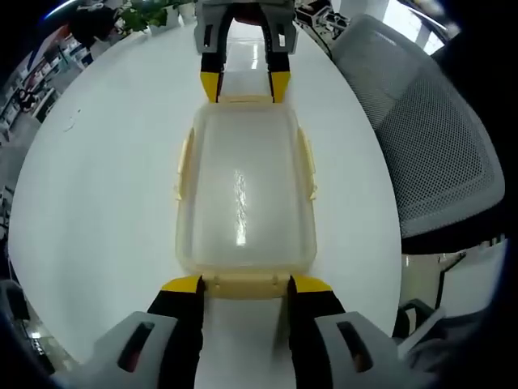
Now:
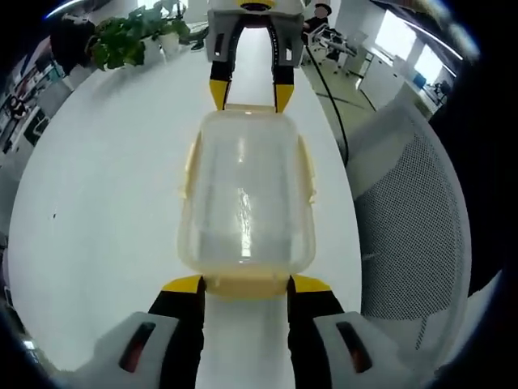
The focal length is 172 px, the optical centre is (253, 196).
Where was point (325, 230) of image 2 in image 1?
[317, 75]
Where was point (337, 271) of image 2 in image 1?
[335, 96]
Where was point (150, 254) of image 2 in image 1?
[170, 84]
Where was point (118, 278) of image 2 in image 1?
[131, 109]
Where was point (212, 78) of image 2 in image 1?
moved
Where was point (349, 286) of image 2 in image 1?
[352, 110]
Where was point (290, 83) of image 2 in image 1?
moved
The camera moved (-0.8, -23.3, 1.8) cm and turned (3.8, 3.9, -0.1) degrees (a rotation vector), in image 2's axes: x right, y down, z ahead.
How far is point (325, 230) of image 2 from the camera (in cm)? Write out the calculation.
Same point in image 1: (317, 75)
Lens distortion: too large to triangulate
Depth by eye: about 22.1 cm
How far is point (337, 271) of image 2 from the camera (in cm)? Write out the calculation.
Same point in image 1: (335, 96)
Lens distortion: too large to triangulate
Depth by eye: about 19.7 cm
